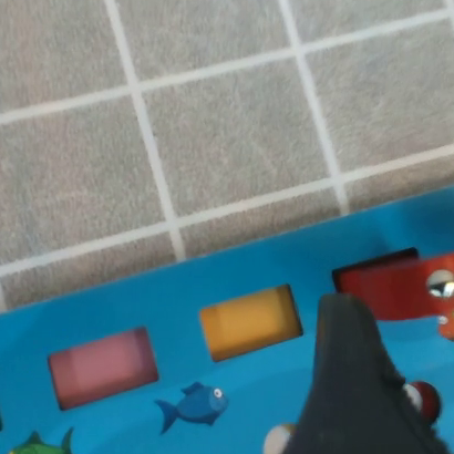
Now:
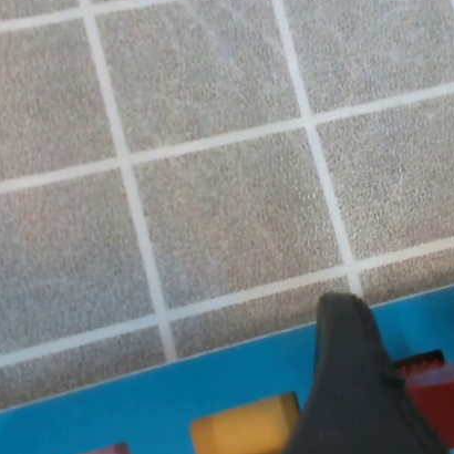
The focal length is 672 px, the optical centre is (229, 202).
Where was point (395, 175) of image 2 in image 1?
[376, 98]
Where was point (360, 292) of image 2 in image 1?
[346, 202]
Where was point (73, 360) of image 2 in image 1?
[96, 261]
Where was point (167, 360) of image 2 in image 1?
[178, 260]
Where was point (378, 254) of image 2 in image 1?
[361, 167]
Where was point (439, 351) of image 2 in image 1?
[413, 249]
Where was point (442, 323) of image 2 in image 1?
[417, 224]
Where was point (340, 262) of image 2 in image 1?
[328, 175]
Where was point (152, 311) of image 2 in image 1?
[163, 219]
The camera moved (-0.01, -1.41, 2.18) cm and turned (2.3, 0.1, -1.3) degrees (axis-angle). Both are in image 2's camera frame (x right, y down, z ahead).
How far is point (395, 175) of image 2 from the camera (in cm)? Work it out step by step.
Match in image 1: (376, 98)
Lens distortion: small
With the camera's turn undone = (376, 98) rotated by (-2.3, -0.1, 1.3) degrees = (376, 129)
Parallax in y = 129 - 175 = -46 px
Pixels from centre = 129 - 202 = -73 px
Depth = (focal length × move down - pixels from centre × move ahead) / parallax = (672 × (-1.41) - (-73) × 2.18) / (-46) = (-947.52 - (-159.14)) / (-46) = -788.38 / (-46) = 17.1 cm
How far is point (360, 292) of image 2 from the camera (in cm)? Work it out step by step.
Match in image 1: (346, 202)
Lens distortion: small
With the camera's turn undone = (346, 202) rotated by (-2.3, -0.1, 1.3) degrees = (345, 232)
Parallax in y = 232 - 292 = -60 px
Pixels from centre = 232 - 202 = 30 px
Depth = (focal length × move down - pixels from centre × move ahead) / parallax = (672 × (-1.41) - 30 × 2.18) / (-60) = (-947.52 - 65.4) / (-60) = -1012.92 / (-60) = 16.9 cm
